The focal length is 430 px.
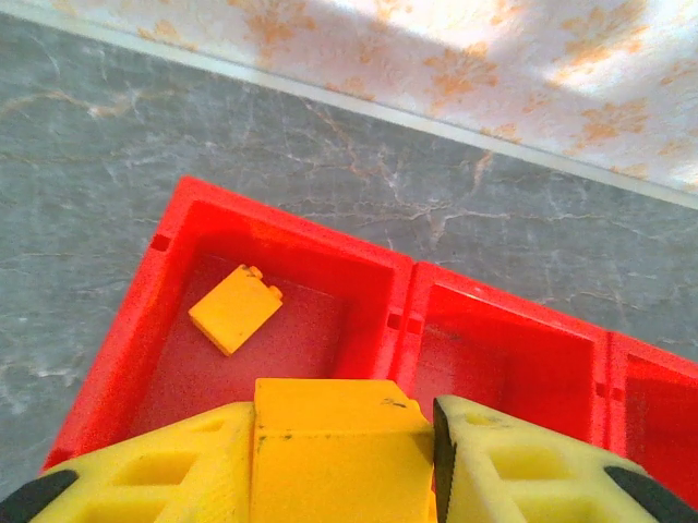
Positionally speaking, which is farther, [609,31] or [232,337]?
[609,31]

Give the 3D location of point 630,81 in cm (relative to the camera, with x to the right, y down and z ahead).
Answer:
(21.3, -13.5, 31.5)

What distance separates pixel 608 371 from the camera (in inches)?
9.10

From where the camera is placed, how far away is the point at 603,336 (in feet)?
0.78

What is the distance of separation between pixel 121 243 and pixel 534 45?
302 millimetres

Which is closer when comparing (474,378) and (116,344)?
(116,344)

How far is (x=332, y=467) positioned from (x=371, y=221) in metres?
0.23

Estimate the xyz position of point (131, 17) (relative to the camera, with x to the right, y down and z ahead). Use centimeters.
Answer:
(-15.0, -17.3, 30.1)

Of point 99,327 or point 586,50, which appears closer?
point 99,327

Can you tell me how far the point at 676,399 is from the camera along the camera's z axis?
281mm

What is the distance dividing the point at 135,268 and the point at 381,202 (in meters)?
0.17

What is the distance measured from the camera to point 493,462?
0.07 m

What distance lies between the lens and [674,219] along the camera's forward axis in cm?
39.7

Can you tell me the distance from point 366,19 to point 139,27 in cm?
16.3

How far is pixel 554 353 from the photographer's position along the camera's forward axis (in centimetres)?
25.4

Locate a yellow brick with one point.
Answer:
[338, 447]

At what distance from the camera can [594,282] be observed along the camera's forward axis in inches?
13.70

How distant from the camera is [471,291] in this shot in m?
0.22
